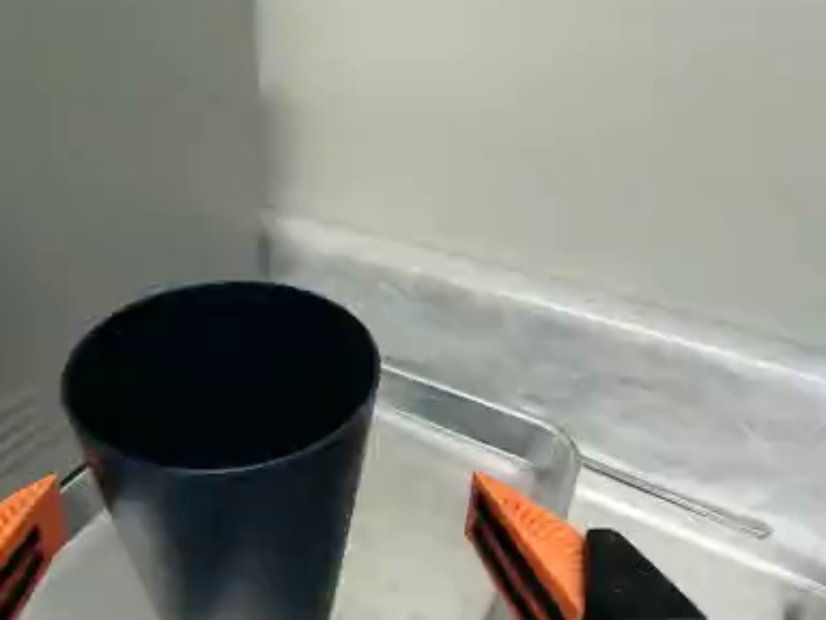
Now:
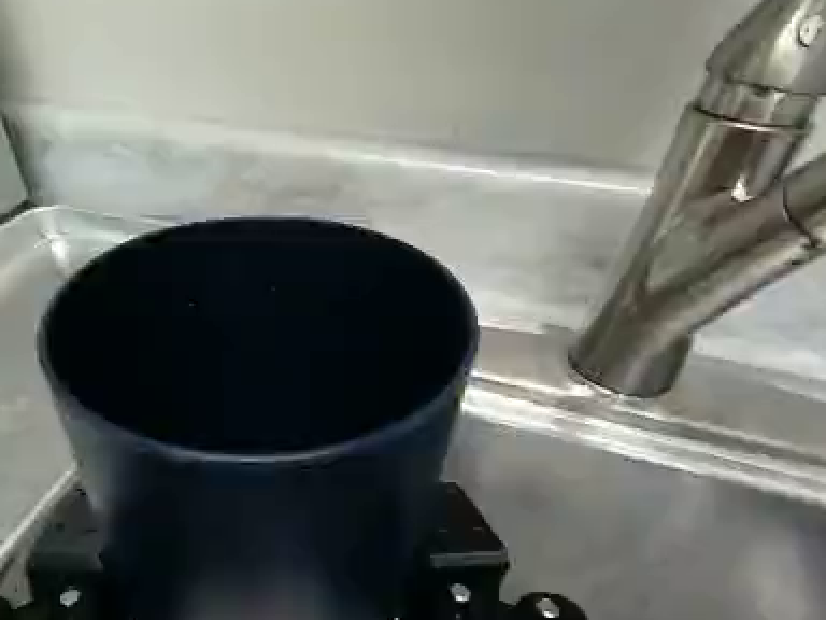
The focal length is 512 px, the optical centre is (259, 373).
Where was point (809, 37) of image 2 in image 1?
out of view
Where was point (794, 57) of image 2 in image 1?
out of view
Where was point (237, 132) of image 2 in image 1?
[555, 293]
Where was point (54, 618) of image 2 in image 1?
on the gripper
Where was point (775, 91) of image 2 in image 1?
out of view
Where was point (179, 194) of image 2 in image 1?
[450, 348]
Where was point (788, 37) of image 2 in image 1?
out of view
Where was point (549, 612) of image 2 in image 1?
on the gripper
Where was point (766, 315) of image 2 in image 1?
out of view
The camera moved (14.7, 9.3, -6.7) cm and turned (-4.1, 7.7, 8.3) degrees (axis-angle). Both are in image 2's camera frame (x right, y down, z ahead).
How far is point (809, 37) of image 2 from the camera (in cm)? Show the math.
Same point in image 1: out of view, so can't triangulate
Depth ≈ 18.1 cm
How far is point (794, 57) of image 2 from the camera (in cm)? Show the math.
Same point in image 1: out of view, so can't triangulate
Depth ≈ 18.5 cm
